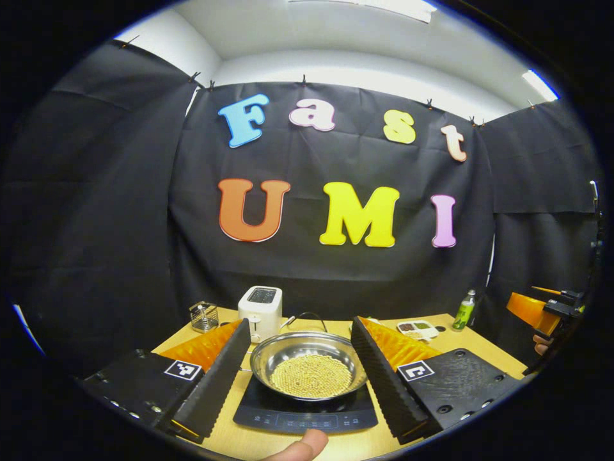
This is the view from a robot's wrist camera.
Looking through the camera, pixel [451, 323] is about 64.7 centimeters away.
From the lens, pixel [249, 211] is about 83.6 centimeters away.
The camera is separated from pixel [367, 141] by 85.5 centimeters.
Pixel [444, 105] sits 88.7 centimeters from the camera.
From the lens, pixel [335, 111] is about 84.5 centimeters away.
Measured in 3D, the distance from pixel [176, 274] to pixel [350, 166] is 96.4 centimeters.
